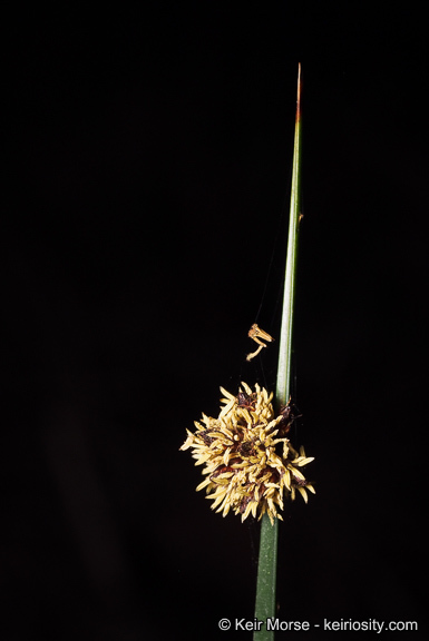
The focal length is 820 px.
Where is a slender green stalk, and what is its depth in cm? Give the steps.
Pixel: (280, 394)
Opposite edges: (262, 639), (298, 74)
Span in pixels = √((298 - 262)² + (639 - 74)²) = 566 px
Actual span ≈ 6.0 cm
Depth = focal length · actual span / span in pixels = 820 · 6.0 / 566 = 8.7 cm
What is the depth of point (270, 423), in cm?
9.2
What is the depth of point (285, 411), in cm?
9.2
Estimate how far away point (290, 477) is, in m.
0.093
